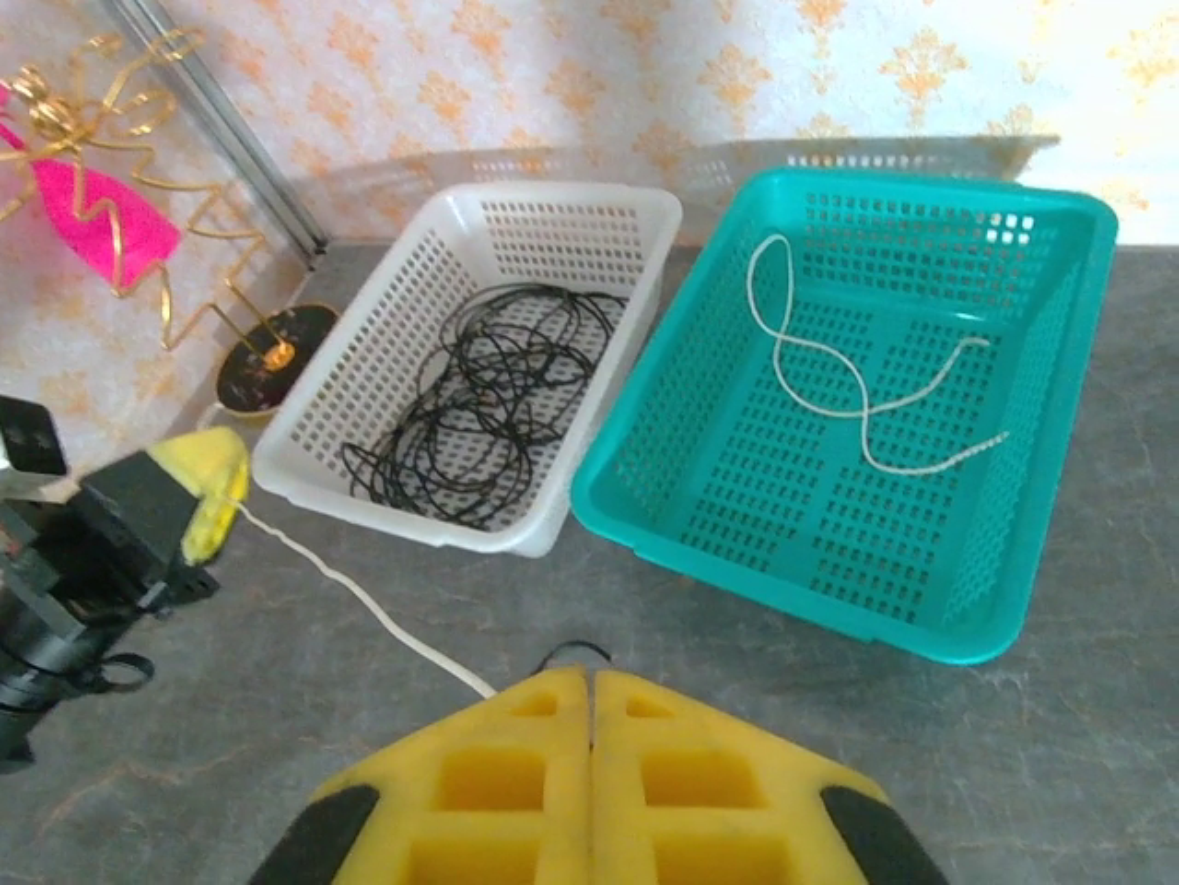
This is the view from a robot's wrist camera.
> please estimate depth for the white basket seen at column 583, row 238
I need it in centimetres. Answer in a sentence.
The range from the camera to the white basket seen at column 583, row 238 is 67.1 cm.
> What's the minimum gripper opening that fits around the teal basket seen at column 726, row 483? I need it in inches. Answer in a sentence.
The width across the teal basket seen at column 726, row 483 works out to 10.3 in.
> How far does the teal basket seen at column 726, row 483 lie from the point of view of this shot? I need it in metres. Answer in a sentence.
The teal basket seen at column 726, row 483 sits 0.552 m from the camera.
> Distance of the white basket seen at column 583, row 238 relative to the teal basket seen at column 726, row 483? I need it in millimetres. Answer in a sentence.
The segment joining the teal basket seen at column 726, row 483 and the white basket seen at column 583, row 238 has a length of 274 mm.
